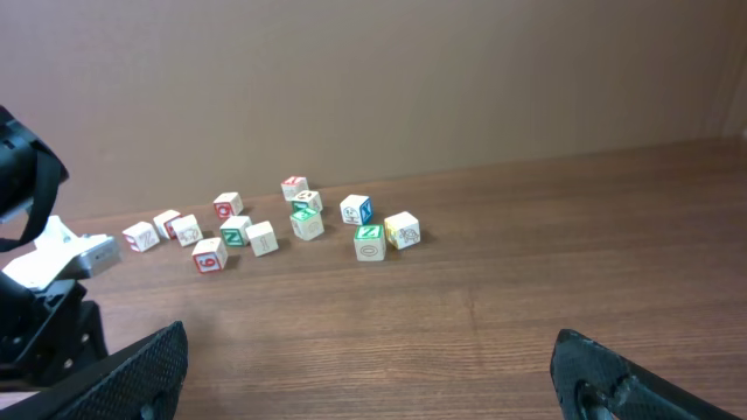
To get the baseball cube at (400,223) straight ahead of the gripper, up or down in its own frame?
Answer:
down
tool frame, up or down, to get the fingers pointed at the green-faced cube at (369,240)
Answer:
down
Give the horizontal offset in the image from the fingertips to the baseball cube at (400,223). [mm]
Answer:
right: 34 millimeters
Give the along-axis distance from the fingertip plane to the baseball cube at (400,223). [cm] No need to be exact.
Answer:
32 centimeters
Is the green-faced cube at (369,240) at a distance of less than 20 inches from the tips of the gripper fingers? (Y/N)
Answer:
Y
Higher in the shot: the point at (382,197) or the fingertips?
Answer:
the point at (382,197)
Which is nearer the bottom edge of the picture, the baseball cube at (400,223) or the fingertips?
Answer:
the fingertips
